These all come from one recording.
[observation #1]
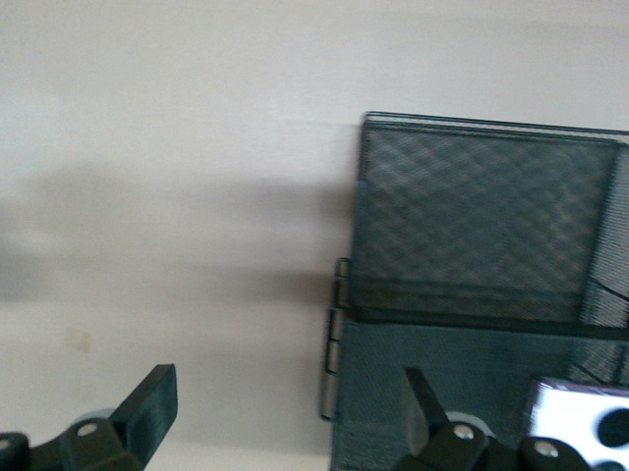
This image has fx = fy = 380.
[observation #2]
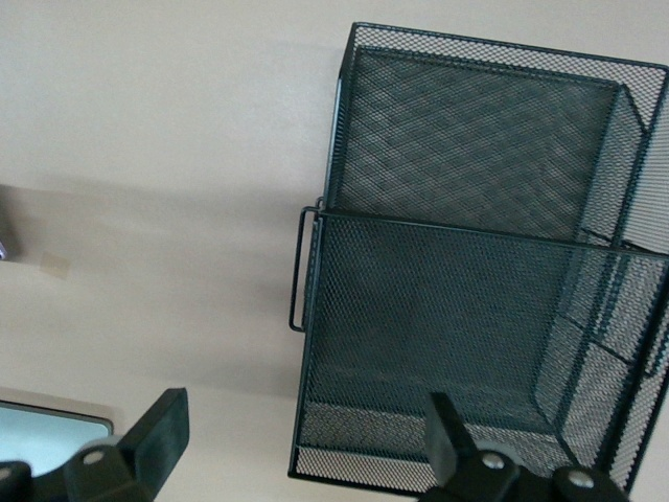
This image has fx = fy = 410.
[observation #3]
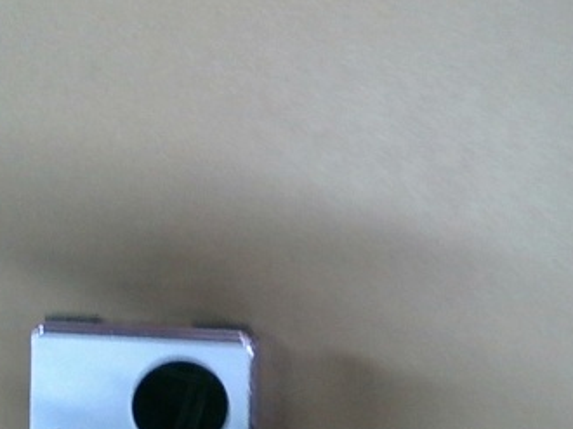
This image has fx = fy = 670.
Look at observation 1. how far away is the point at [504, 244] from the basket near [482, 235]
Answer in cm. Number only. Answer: 2.4
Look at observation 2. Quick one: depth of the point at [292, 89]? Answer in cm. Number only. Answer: 37.8
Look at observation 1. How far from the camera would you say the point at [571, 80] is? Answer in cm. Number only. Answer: 34.5
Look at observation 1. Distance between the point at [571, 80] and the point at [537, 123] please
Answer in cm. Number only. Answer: 4.6
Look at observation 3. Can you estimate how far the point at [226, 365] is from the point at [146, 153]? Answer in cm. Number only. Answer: 7.7
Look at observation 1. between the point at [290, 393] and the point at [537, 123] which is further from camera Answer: point at [290, 393]
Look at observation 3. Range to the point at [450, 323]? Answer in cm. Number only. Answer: 22.8
